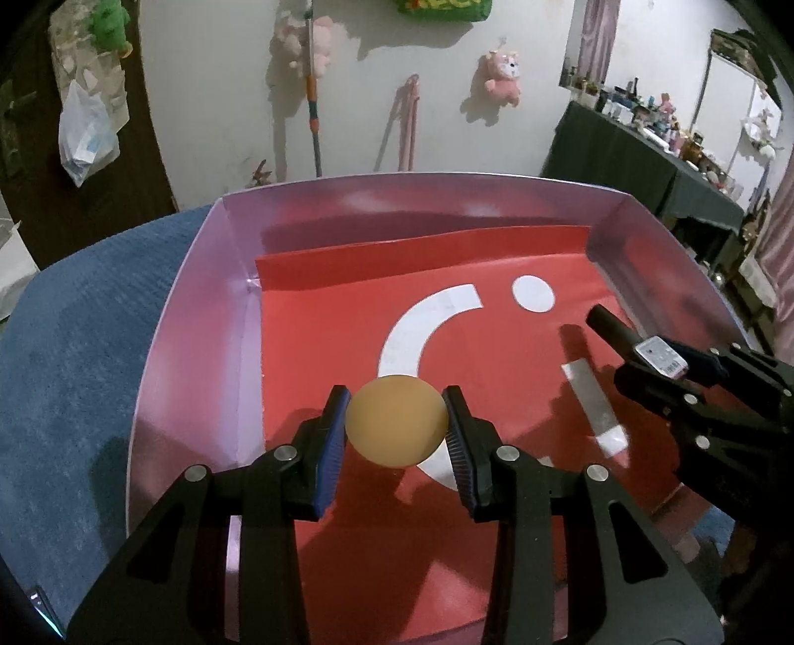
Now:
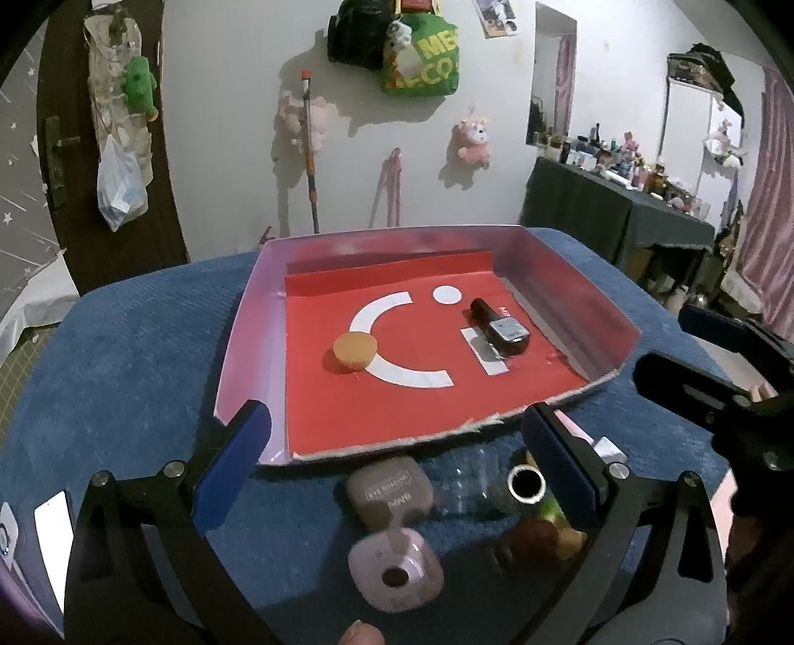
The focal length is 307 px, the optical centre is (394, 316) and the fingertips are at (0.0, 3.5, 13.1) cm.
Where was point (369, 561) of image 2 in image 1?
out of view
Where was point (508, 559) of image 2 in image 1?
out of view
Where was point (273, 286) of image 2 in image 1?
[240, 270]
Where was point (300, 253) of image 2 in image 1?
[285, 213]
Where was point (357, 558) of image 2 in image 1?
out of view
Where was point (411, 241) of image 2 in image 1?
[467, 197]
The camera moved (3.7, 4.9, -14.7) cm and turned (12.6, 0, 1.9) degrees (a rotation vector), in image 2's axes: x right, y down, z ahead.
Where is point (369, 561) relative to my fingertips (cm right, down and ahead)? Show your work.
Same point in image 1: out of view, so can't triangulate
Depth by eye: about 11.9 cm
Right of the camera: about -1.2 cm
Down from the camera: about 12.5 cm
From the fingertips = (right, down, depth) - fingertips = (-1.2, 12.5, 11.9) - (0.0, 3.5, 13.1) = (-1.2, 9.0, -1.2) cm
Between the fingers? no
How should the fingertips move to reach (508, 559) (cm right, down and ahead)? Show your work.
Same point in image 1: out of view, so can't triangulate
Depth by eye: about 12.1 cm
Right of the camera: about 6.3 cm
Down from the camera: about 13.4 cm
From the fingertips = (right, down, depth) - fingertips = (6.3, 13.4, 12.1) - (0.0, 3.5, 13.1) = (6.3, 9.9, -1.0) cm
Between the fingers? no
